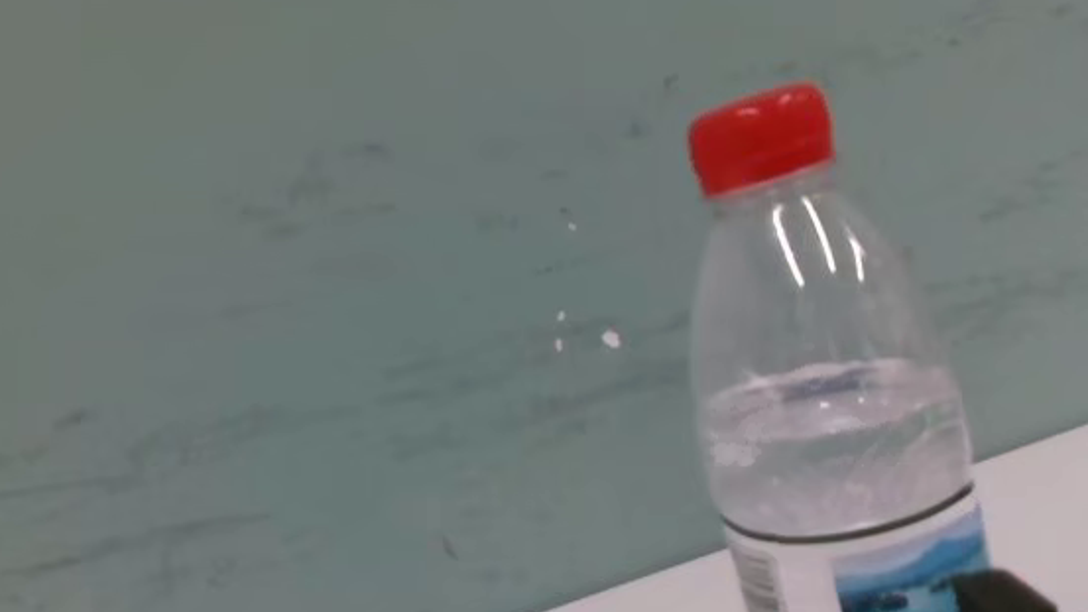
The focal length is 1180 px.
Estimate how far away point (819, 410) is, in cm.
27.8
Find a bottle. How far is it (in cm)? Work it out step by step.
Location: (833, 445)
Edges: (703, 455), (961, 403)
Size in pixels = √((961 − 703)² + (455 − 403)²) = 263 px
True size ≈ 6.2 cm
Depth = focal length × true size ÷ size in pixels = 1180 × 6.2 ÷ 263 = 27.8 cm
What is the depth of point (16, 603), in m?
0.544
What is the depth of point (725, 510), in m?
0.305
